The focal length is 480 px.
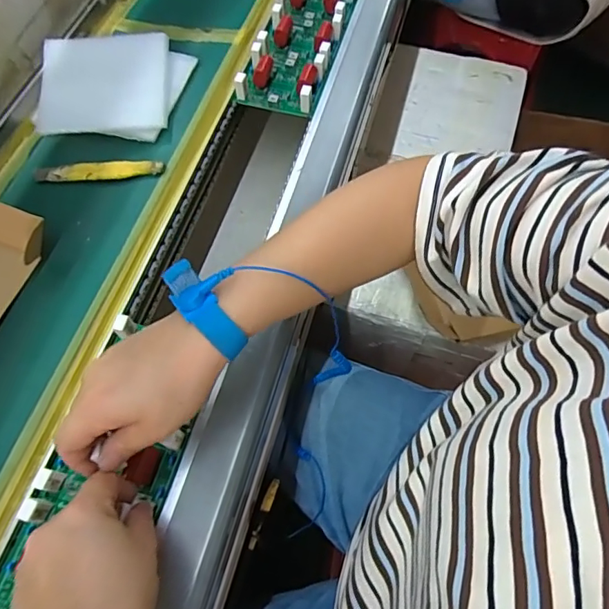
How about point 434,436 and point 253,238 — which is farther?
point 253,238

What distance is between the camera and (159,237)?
46.0 centimetres

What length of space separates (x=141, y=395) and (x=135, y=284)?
18.1 centimetres

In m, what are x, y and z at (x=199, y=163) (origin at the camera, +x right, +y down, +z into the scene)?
(-0.108, -0.146, 0.499)

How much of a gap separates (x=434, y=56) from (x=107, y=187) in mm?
677

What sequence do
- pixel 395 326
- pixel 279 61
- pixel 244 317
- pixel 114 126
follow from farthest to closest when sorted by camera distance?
pixel 395 326, pixel 279 61, pixel 114 126, pixel 244 317

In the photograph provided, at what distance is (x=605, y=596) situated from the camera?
7.44 inches

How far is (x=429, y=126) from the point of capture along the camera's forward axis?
0.81m

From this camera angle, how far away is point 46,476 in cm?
34.7

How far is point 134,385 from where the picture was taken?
281 millimetres

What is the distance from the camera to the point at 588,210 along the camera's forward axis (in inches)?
9.99

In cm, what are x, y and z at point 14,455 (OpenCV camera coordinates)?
(-21.8, 11.3, 36.6)

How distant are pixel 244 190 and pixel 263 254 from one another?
30.2 centimetres

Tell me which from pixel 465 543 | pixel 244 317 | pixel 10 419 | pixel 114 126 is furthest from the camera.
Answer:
pixel 114 126

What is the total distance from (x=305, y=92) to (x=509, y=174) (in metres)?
0.28

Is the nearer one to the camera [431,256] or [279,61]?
[431,256]

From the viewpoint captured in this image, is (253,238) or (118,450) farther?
(253,238)

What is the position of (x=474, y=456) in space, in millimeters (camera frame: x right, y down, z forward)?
(93, 83, 264)

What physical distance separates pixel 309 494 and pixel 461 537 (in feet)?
1.00

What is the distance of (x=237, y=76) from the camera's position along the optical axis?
518 millimetres

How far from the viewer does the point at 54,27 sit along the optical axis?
2.341 ft

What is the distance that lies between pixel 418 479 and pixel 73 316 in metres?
0.32

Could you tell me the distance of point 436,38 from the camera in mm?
1090
